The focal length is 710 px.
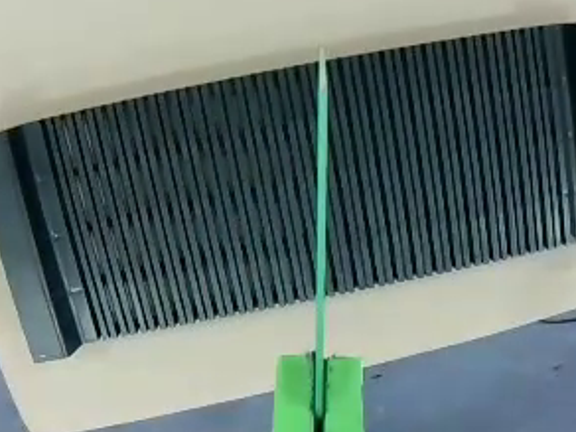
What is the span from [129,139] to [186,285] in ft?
0.396

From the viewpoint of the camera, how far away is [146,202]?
0.523 m

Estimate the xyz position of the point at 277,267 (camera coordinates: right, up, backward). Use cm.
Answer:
(-0.8, -4.0, -54.2)

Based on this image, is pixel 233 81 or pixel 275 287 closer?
pixel 233 81

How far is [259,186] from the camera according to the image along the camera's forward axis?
525 millimetres

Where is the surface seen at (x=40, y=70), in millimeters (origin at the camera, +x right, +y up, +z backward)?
(-191, 111, -512)

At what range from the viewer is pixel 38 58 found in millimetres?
509

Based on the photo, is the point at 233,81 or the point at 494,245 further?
the point at 494,245

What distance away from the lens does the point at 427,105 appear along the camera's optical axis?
1.694ft

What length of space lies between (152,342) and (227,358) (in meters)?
0.064

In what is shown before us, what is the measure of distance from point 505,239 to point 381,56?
0.177 meters

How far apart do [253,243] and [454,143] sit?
0.172 meters

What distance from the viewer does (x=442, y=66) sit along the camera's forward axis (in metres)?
0.509

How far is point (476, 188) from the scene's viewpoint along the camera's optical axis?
1.750 feet

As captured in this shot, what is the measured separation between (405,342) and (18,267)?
1.049 ft

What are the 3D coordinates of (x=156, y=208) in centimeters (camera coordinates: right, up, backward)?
(-9.8, 0.6, -52.3)

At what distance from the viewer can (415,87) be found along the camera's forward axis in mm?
513

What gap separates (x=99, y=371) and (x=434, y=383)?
3.897 feet

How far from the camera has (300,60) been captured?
52.4 cm

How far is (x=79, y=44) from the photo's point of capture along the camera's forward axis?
1.671 ft
